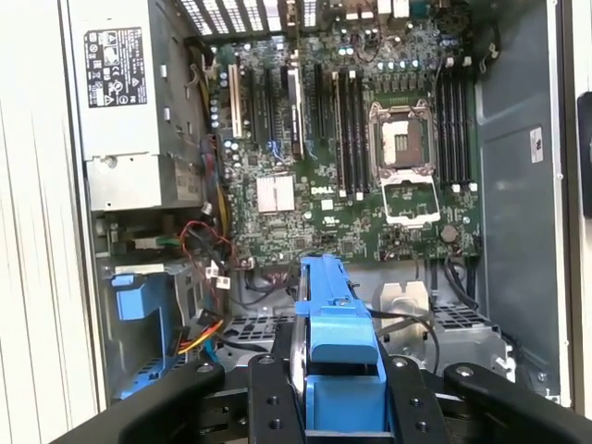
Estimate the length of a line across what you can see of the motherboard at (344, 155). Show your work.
Actual size ≈ 29.3 cm
Edge pixels: (337, 22), (351, 262)
Size in the image = √((351 - 337)² + (262 - 22)²) = 240 px
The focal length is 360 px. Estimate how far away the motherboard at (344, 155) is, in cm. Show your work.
Distance from the camera = focal length · actual size / size in the image = 360 · 29.3 / 240 = 44.0 cm
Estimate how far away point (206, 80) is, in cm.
43.6
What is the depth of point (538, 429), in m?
0.08
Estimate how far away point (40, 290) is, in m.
0.32
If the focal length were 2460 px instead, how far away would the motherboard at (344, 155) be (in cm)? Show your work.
Distance from the camera = focal length · actual size / size in the image = 2460 · 29.3 / 240 = 300.3 cm
